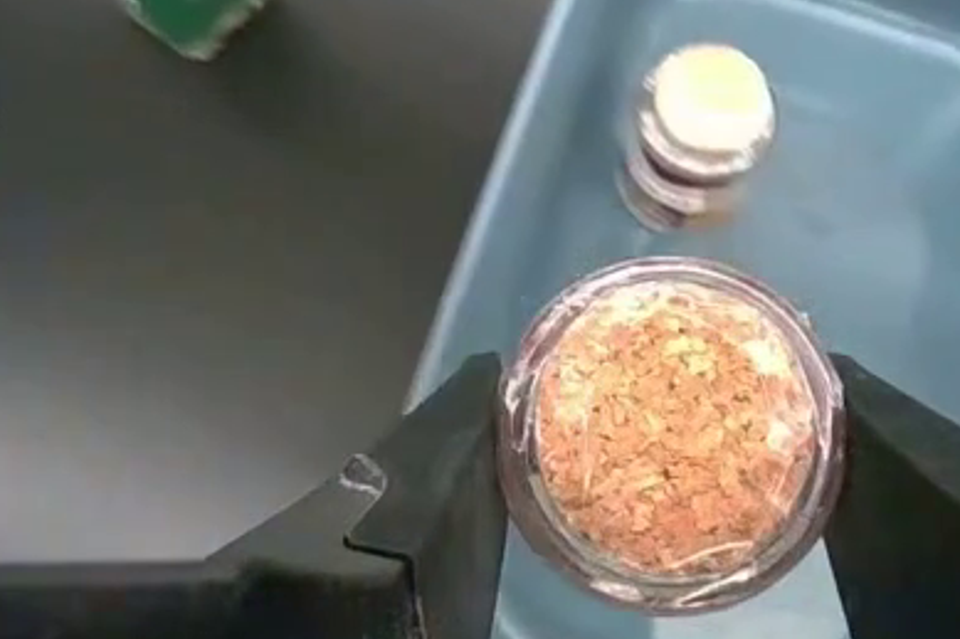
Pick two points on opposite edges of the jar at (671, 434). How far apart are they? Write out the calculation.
Physical size ≈ 3.8 cm
Edges: (671, 257), (671, 613)
Size in pixels = 613 − 257 = 356 px
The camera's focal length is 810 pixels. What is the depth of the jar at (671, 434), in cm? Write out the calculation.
Depth = focal length × physical size / size in pixels = 810 × 3.8 / 356 = 8.6 cm
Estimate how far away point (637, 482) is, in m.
0.084
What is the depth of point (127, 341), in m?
0.258
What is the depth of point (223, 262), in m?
0.266
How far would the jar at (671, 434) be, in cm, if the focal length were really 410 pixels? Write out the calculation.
Depth = focal length × physical size / size in pixels = 410 × 3.8 / 356 = 4.4 cm
